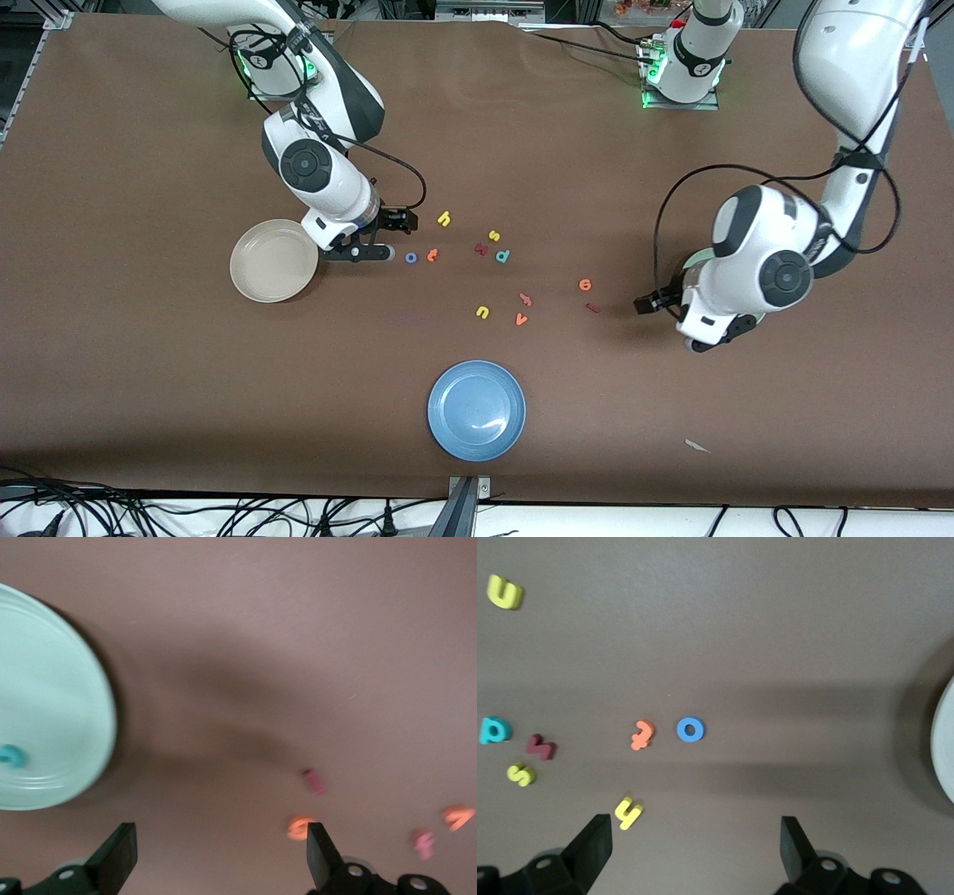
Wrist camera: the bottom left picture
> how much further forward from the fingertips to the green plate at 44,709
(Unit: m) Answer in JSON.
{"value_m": 0.100}
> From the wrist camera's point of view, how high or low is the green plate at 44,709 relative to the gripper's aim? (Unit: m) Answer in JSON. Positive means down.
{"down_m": -0.063}
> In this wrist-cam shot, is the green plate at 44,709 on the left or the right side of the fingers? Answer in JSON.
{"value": "left"}
